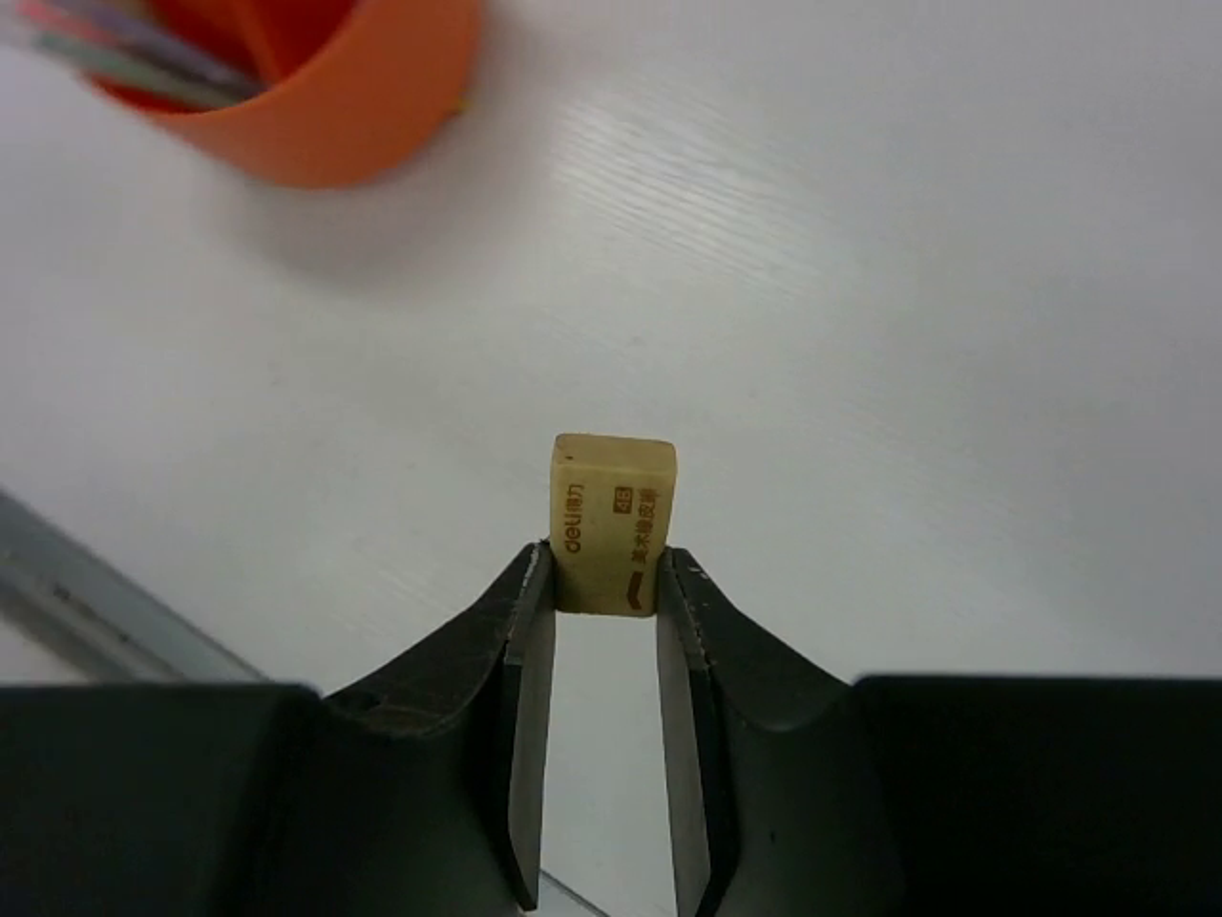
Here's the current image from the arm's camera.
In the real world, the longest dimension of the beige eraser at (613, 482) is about 3.5 cm.
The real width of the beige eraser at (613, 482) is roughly 2.1 cm.
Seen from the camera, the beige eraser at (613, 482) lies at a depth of 13.1 cm.
